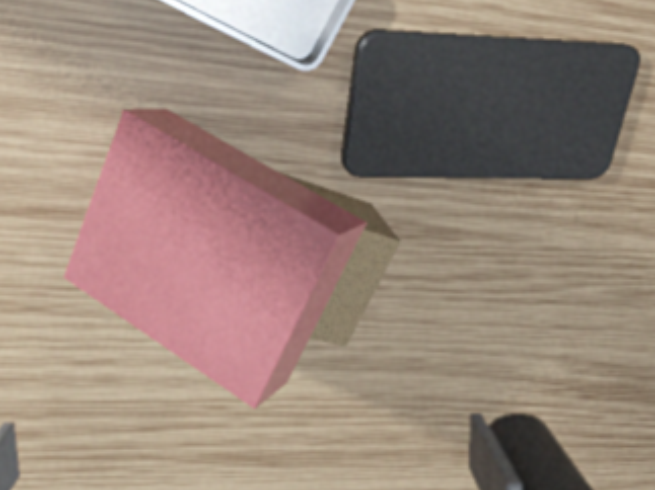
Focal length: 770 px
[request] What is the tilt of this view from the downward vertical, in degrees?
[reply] 31 deg
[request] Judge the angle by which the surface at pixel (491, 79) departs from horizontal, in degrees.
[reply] 0 deg
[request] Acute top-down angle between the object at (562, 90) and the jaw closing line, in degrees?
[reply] 7 deg
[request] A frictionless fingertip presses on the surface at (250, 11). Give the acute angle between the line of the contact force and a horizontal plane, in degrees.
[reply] 90 deg
